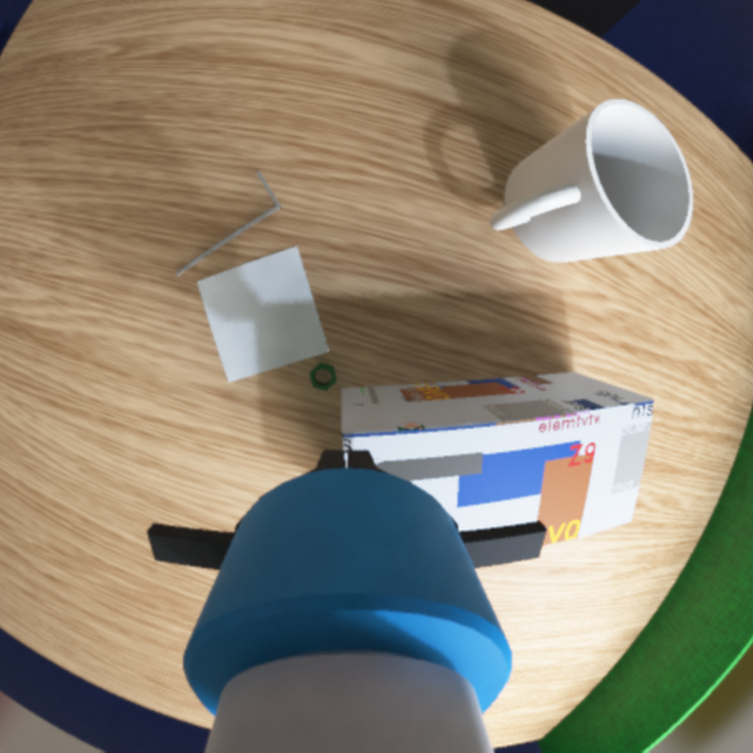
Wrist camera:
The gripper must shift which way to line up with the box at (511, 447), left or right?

That's right.

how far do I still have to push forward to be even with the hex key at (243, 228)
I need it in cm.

9.8 centimetres or so.

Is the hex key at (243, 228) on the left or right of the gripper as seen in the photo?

Left, as far as I can tell.

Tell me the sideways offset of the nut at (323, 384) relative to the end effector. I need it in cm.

Maybe 1.5 centimetres left.

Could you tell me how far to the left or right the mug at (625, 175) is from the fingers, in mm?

Close to 188 millimetres right.

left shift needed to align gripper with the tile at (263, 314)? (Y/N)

Y

